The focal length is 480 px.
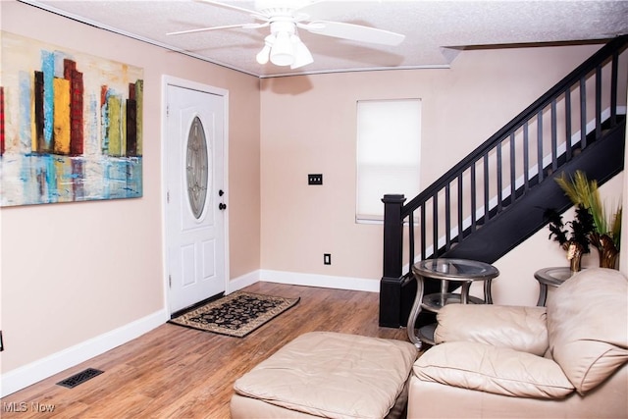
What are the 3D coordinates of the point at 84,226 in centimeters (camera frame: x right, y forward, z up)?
(-159, 332, -12)

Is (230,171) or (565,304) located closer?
(565,304)

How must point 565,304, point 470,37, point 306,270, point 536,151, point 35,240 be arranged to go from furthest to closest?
1. point 306,270
2. point 536,151
3. point 470,37
4. point 35,240
5. point 565,304

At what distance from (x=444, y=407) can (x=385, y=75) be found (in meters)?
3.77

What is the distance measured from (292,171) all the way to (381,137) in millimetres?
1070

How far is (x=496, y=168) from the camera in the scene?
4.66 metres

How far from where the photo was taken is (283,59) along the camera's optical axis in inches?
95.2

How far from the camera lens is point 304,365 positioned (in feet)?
7.72

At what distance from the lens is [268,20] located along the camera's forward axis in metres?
2.35

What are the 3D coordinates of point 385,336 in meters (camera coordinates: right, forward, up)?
(0.57, 3.80, -1.01)

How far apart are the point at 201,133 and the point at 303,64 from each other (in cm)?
211

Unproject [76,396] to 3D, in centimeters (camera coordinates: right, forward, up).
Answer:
(-140, 281, -110)

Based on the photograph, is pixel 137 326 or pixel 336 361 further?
pixel 137 326

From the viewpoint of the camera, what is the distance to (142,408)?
8.81 ft

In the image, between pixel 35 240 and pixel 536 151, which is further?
pixel 536 151

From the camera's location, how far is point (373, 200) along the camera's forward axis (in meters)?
5.13

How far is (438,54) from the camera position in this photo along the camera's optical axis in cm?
432

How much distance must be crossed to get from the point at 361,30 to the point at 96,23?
1.95 metres

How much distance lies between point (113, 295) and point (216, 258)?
134cm

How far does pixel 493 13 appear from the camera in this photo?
3.12m

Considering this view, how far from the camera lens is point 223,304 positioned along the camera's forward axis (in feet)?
15.1

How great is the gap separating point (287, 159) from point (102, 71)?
240 centimetres

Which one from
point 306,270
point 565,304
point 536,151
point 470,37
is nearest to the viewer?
point 565,304
